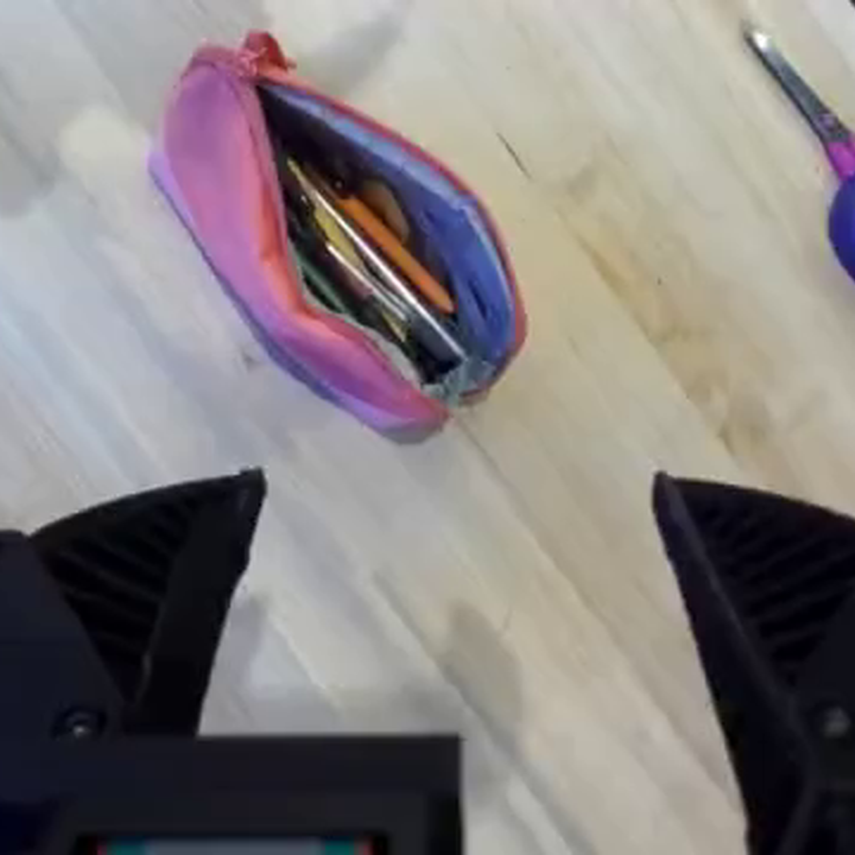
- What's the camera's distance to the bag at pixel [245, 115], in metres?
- Approximately 0.400 metres
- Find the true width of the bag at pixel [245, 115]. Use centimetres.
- Approximately 11.6 centimetres
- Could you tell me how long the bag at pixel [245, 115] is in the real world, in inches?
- Approximately 8.6 inches
